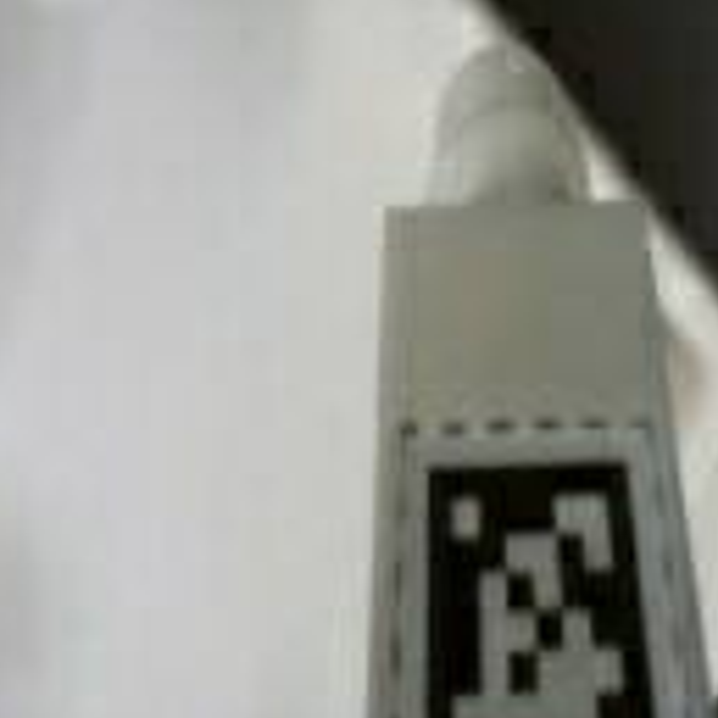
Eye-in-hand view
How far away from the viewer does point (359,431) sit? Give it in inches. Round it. 8 in.
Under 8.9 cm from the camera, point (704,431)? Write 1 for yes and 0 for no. 0
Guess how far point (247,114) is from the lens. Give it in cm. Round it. 19 cm.
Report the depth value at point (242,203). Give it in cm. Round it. 19 cm.
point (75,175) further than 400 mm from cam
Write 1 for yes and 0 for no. 0
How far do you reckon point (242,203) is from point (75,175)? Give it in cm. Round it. 3 cm.
